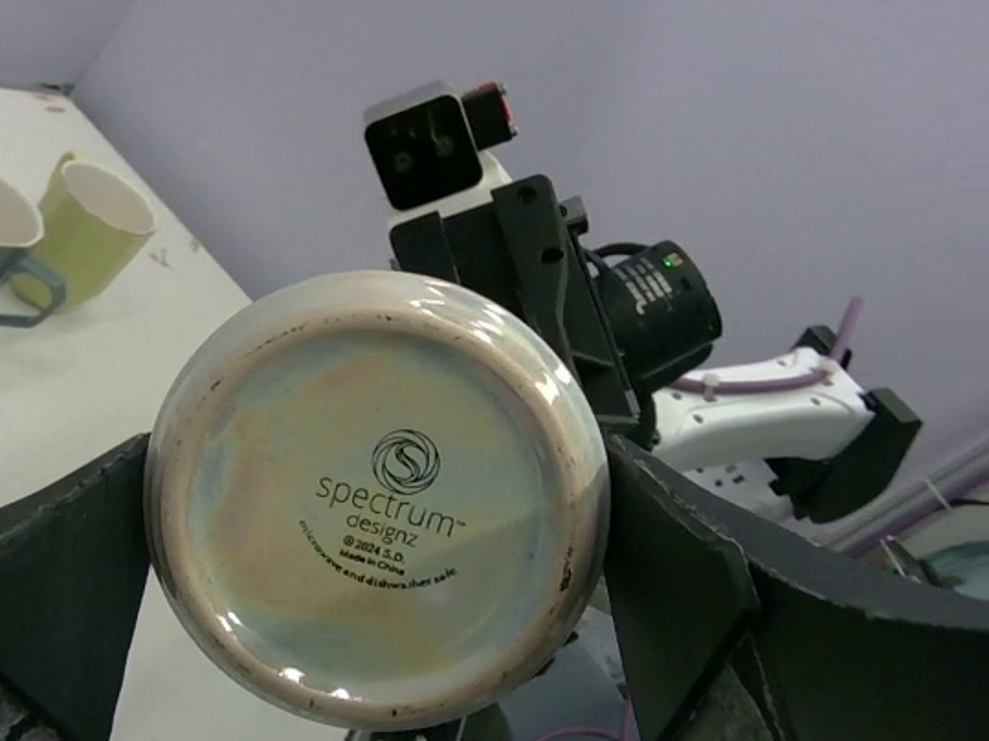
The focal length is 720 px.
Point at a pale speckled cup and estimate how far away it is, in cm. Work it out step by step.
Location: (378, 483)
Opposite edges: (366, 726), (387, 272)
Size in the image = sqrt((387 - 366)^2 + (726 - 272)^2) = 454 px
True size ≈ 8.0 cm
Distance from the camera = focal length * true size / size in the image = 720 * 8.0 / 454 = 12.7 cm
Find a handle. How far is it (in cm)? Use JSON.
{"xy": [28, 265], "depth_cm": 47.0}
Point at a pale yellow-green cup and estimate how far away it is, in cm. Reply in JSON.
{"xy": [98, 219], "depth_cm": 54.1}
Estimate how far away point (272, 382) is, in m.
0.123
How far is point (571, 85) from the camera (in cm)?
77.6
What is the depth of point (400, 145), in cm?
28.9
